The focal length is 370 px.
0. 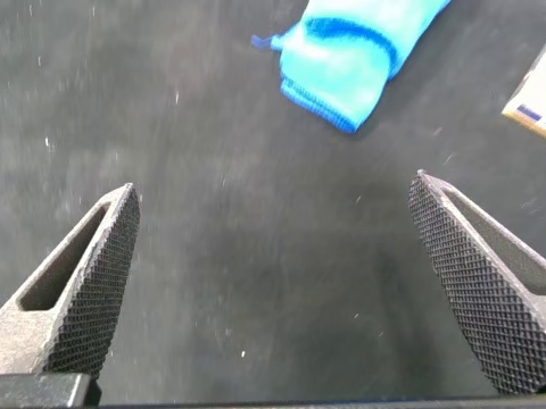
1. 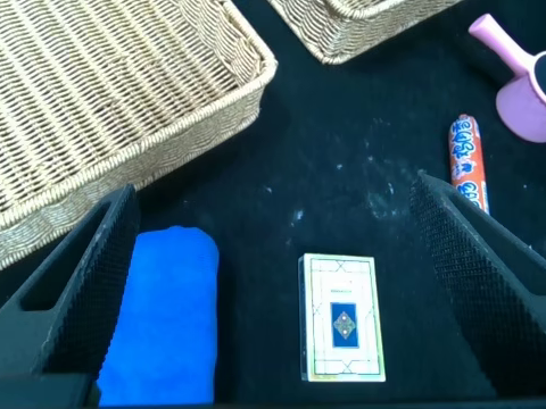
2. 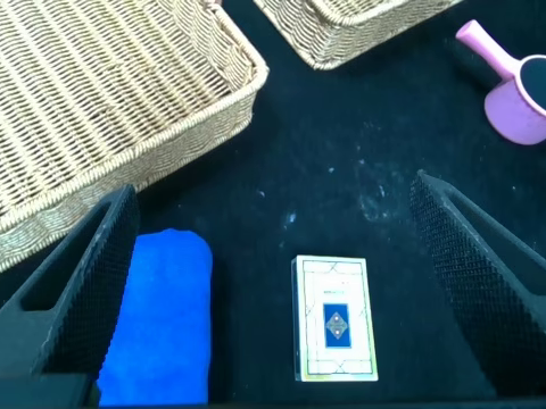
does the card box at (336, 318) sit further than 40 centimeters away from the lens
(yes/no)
No

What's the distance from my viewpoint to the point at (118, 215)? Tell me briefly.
It's about 10.3 centimeters away.

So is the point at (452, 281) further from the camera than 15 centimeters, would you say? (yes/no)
No

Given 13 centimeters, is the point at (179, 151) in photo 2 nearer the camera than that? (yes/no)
No

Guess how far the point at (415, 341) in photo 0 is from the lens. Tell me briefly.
Maybe 22.5 centimeters.

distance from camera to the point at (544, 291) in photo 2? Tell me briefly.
The point at (544, 291) in photo 2 sits about 8.3 centimeters away.

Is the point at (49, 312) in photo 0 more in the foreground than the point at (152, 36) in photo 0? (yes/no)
Yes

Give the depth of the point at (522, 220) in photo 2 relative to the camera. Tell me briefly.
Estimated at 39.8 centimeters.

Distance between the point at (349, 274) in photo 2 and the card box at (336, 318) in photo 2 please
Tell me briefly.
Close to 3.9 centimeters.

